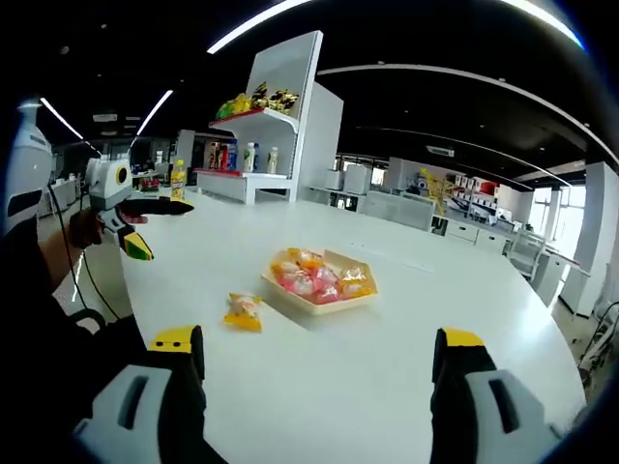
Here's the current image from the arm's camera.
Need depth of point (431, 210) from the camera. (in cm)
It's roughly 105.7 centimeters from the lens.
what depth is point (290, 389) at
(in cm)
Roughly 16.2 centimeters from the viewpoint.
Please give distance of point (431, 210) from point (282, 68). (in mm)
Just about 1442 millimeters.
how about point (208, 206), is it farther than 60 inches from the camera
no
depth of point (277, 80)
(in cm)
Point (277, 80) sits about 118.5 centimeters away.
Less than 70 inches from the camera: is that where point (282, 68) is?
yes
